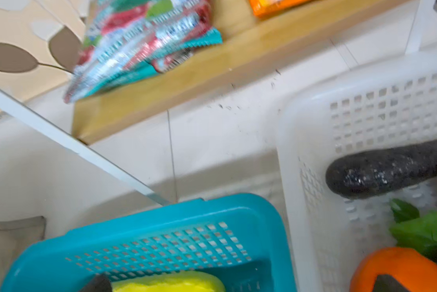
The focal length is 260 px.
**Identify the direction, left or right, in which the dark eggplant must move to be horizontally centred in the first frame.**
left

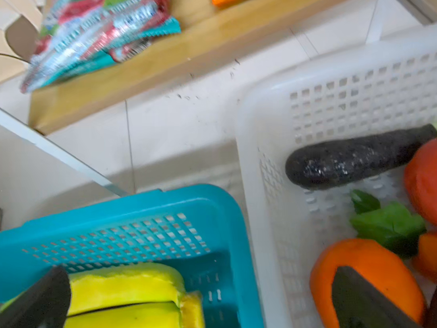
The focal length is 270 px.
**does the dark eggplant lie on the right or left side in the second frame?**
right

